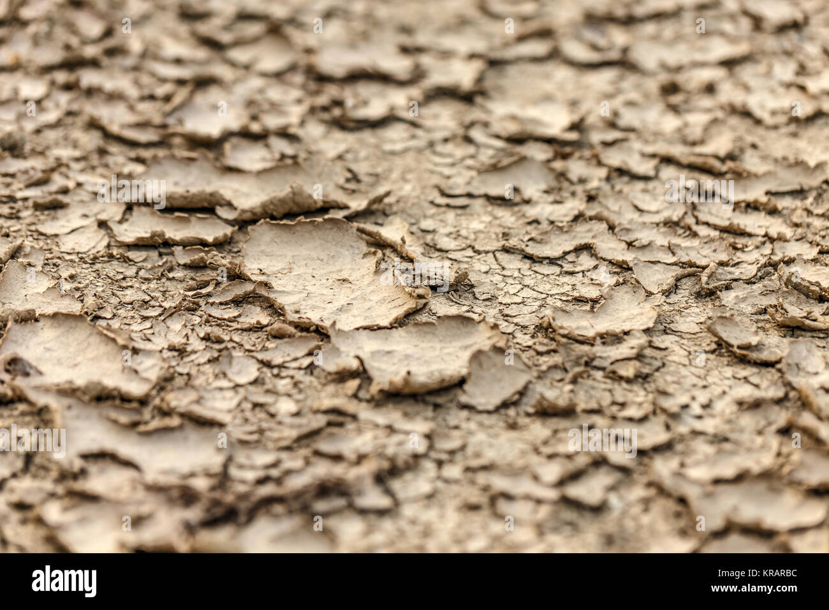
Give an estimate of the overall length of the pale beige mud chip at pixel [325, 275]. Give it in centimetres.
4.4 centimetres
depth of the pale beige mud chip at pixel [325, 275]
Give it in centimetres.
26.2 centimetres
Range to the curled mud flake at pixel [249, 188]? Give it in centimetres.
28.5 centimetres
